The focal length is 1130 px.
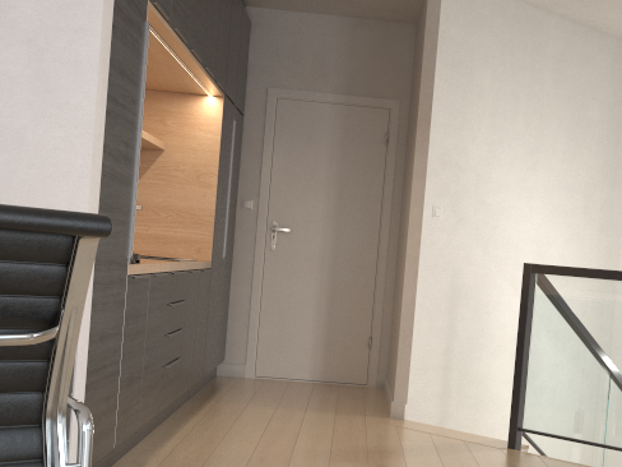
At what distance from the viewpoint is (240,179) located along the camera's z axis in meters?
8.43

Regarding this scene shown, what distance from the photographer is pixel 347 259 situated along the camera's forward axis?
27.5ft

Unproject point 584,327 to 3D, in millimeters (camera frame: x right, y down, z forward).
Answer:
(1400, 478, 5681)

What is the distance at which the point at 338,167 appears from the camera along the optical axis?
8406 millimetres

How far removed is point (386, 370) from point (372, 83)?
6.96 feet

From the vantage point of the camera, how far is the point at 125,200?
4.46m

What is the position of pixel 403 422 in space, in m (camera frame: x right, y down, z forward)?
(0.54, 1.12, 6.62)

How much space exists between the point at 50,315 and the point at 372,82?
6.65 m

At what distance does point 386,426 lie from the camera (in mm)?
6434

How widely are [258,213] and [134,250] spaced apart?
1.41m

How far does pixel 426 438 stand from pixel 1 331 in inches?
176

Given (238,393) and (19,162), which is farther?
(238,393)

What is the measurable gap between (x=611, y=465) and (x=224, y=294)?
2.98 metres

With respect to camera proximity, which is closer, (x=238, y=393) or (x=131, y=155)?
(x=131, y=155)

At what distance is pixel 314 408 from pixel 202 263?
3.71 feet

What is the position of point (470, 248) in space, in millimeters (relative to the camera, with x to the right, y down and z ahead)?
(1010, 91, 7104)

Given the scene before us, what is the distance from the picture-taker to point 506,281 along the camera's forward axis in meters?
7.37

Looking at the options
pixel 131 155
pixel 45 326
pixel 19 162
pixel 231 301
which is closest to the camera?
pixel 45 326

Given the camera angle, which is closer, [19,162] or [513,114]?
[19,162]

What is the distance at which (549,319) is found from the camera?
584 cm

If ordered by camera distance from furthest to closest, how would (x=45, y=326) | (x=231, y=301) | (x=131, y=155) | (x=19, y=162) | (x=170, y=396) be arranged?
(x=231, y=301), (x=170, y=396), (x=131, y=155), (x=19, y=162), (x=45, y=326)

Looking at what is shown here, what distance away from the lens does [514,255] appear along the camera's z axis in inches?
292

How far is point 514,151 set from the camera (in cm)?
736
